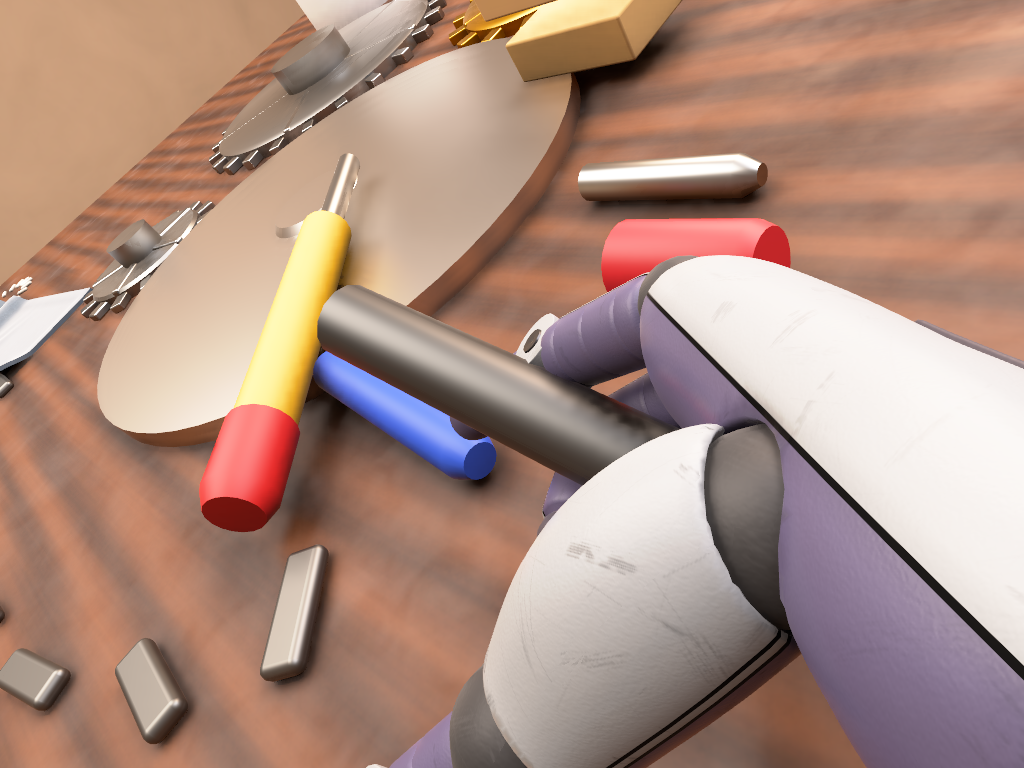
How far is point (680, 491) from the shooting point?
0.081 m

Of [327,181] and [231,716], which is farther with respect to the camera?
[327,181]

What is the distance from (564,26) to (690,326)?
41.6 cm

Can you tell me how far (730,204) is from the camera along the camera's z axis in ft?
1.071

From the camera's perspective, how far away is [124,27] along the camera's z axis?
2.421m

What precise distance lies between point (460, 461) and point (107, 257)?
787 millimetres

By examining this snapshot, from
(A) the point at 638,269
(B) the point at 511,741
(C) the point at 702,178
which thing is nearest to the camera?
(B) the point at 511,741

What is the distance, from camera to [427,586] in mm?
267

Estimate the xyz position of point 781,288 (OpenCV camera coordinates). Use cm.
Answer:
(3.9, -1.4, 10.1)

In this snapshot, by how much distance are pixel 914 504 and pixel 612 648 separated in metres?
0.038

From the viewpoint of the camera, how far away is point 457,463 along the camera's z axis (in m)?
0.277

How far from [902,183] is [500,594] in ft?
0.736

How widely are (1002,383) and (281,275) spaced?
0.483m

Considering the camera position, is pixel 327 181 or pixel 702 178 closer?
pixel 702 178

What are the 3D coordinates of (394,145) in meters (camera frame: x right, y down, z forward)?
(-0.093, -0.188, 0.556)

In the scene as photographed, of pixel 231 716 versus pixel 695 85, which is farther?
pixel 695 85

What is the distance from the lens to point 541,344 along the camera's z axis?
0.174 meters

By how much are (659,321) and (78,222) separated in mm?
1260

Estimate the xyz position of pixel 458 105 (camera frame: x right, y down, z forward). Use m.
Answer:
(-0.042, -0.216, 0.547)

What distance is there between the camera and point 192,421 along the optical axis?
422 mm

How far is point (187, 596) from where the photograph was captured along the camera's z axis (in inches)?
13.31

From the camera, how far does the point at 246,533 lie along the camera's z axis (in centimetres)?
34.8

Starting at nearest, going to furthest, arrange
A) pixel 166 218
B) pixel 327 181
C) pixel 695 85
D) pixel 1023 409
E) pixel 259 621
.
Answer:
pixel 1023 409, pixel 259 621, pixel 695 85, pixel 327 181, pixel 166 218
